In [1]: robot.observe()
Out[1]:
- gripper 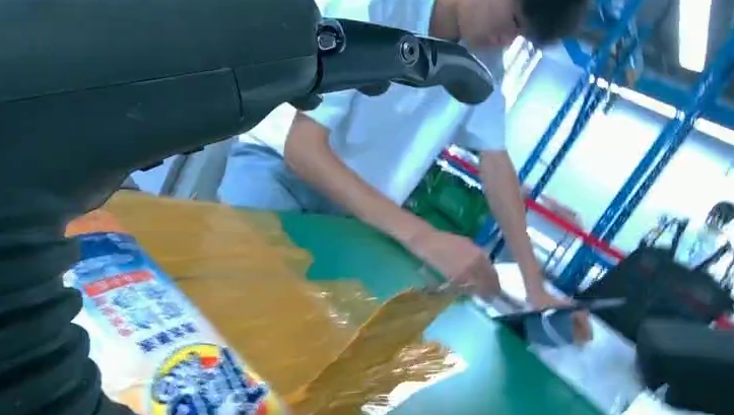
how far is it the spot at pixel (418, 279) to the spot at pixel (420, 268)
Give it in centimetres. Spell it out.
Five centimetres.
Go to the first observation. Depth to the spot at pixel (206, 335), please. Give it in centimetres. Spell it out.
Twenty-three centimetres.
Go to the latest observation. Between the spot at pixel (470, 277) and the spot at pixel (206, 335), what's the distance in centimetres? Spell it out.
Fifty-six centimetres.
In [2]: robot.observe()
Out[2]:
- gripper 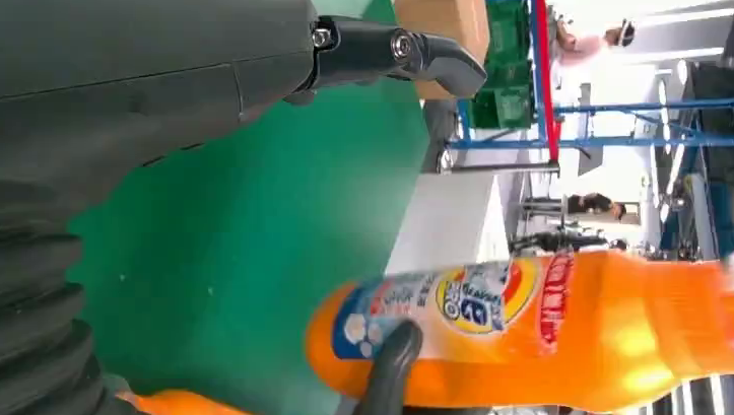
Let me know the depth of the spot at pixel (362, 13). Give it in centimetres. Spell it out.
Sixty-seven centimetres.
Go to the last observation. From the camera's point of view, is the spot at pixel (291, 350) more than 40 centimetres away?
Yes.
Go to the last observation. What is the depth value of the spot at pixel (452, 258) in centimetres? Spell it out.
One hundred forty-three centimetres.
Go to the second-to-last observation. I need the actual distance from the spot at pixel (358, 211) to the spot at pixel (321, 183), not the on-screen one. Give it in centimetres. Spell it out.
Eight centimetres.
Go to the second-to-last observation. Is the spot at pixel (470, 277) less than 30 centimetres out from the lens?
No.
